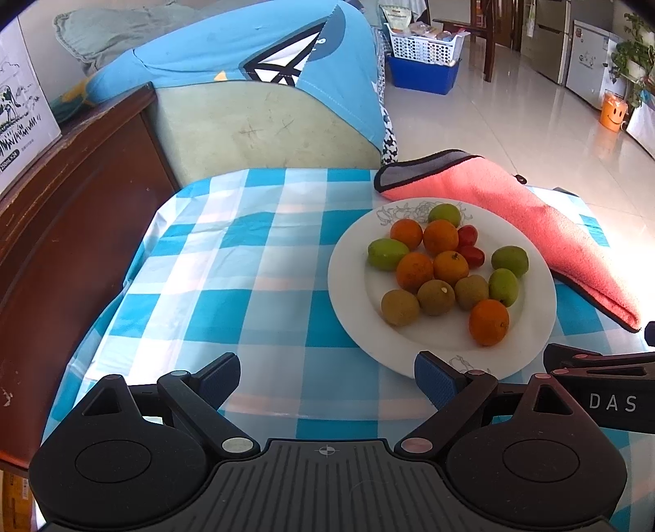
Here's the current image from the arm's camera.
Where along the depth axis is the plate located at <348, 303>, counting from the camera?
About 24.1 cm.

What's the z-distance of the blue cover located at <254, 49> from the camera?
It's roughly 27.0 cm from the lens.

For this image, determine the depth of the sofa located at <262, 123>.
35.2 cm, roughly.

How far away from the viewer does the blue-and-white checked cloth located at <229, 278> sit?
It's 29.1 cm away.

